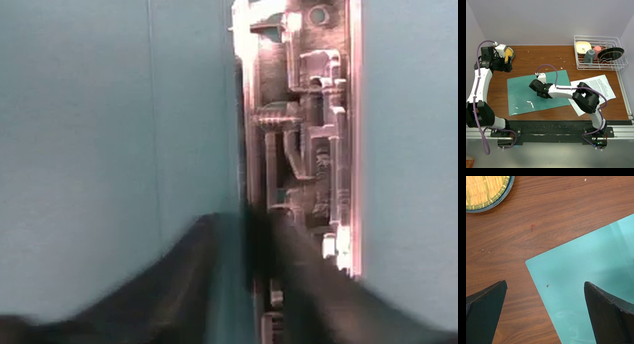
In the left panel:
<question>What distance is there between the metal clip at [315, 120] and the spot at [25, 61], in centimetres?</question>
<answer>Approx. 8.3cm</answer>
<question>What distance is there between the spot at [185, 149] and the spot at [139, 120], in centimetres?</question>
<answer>Approx. 1.5cm</answer>
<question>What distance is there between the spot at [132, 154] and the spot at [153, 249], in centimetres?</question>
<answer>Approx. 2.8cm</answer>
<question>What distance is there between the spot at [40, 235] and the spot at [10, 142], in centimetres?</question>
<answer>Approx. 2.8cm</answer>
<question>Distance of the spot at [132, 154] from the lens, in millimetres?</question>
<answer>Approx. 157mm</answer>
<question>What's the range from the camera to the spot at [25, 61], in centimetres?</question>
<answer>Approx. 15.5cm</answer>
